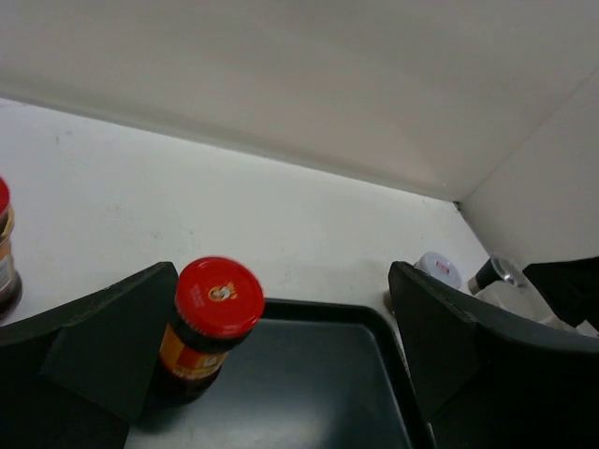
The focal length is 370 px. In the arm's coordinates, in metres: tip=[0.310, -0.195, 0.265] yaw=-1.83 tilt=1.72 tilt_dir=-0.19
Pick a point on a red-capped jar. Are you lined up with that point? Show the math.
Red-capped jar: pixel (219, 298)
Spot straight below the gripper: below the image
Offset right in the image ≈ -0.001 m
Offset up in the image ≈ 0.062 m
Image right, in the arm's axes = (cos(yaw), sin(yaw)) = (cos(-1.83), sin(-1.83)) = (-0.256, -0.967)
Image up, in the arm's axes = (-sin(yaw), cos(yaw)) = (0.967, -0.256)
Move = offset right * image right + offset up * image up = -0.001 * (-0.256, -0.967) + 0.062 * (0.967, -0.256) = (0.060, -0.015) m
Goal = tip + move = (0.310, -0.195) + (0.060, -0.015) = (0.370, -0.210) m
Length of the move = sqrt(0.060^2 + (-0.015)^2) = 0.062 m
Lined up (within 0.02 m)? 0.062 >= 0.02, so no
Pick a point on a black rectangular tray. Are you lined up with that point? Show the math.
Black rectangular tray: pixel (316, 378)
Spot straight below the gripper: below the image
Offset right in the image ≈ 0.149 m
Offset up in the image ≈ 0.094 m
Image right, in the arm's axes = (cos(yaw), sin(yaw)) = (cos(-1.83), sin(-1.83)) = (-0.256, -0.967)
Image up, in the arm's axes = (-sin(yaw), cos(yaw)) = (0.967, -0.256)
Move = offset right * image right + offset up * image up = 0.149 * (-0.256, -0.967) + 0.094 * (0.967, -0.256) = (0.053, -0.168) m
Goal = tip + move = (0.310, -0.195) + (0.053, -0.168) = (0.363, -0.363) m
Length of the move = sqrt(0.053^2 + (-0.168)^2) = 0.176 m
Lined up (within 0.02 m)? 0.176 >= 0.02, so no
